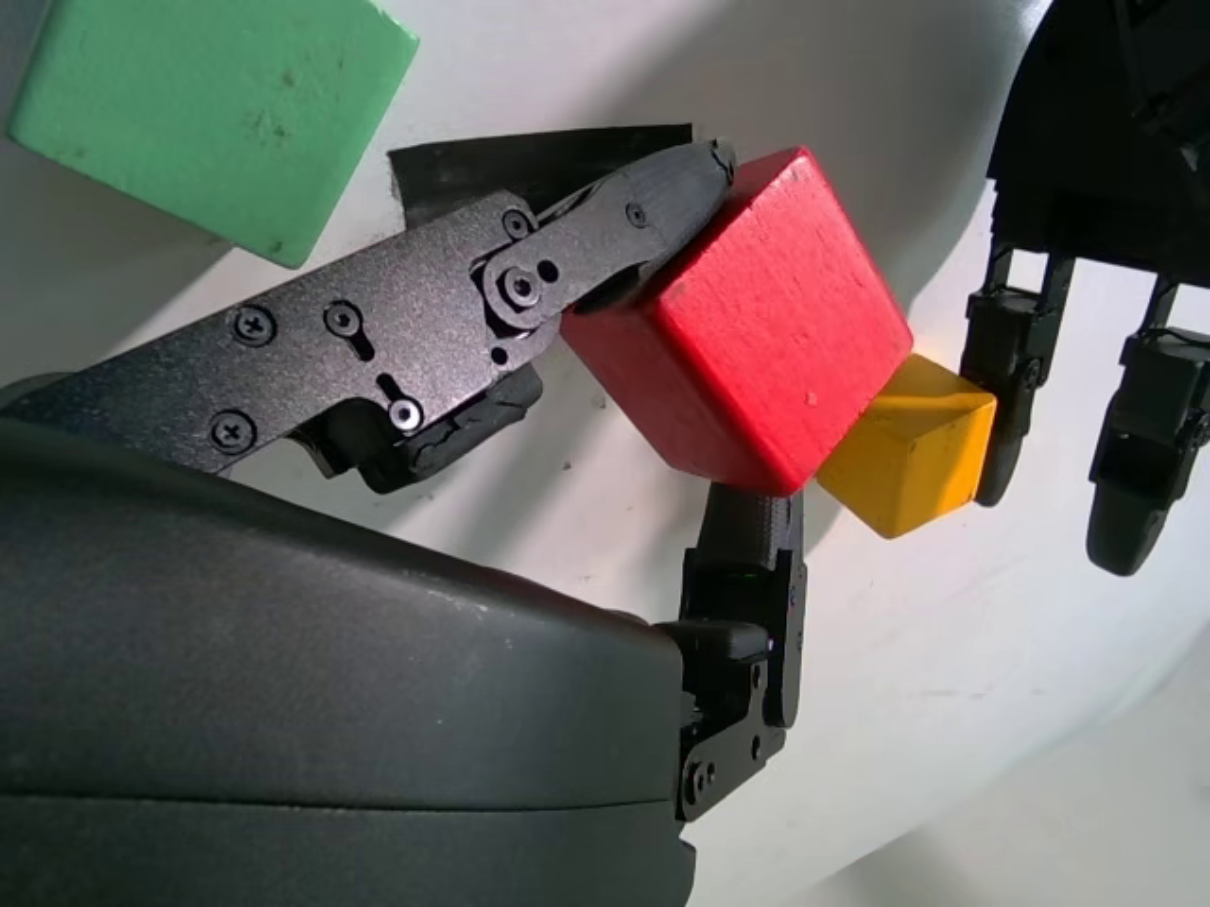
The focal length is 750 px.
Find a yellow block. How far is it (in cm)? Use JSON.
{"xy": [904, 467], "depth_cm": 26.4}
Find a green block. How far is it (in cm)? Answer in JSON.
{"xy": [224, 112], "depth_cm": 12.2}
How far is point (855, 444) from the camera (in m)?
0.282
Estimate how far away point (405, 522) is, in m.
0.238
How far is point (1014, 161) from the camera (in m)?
0.238
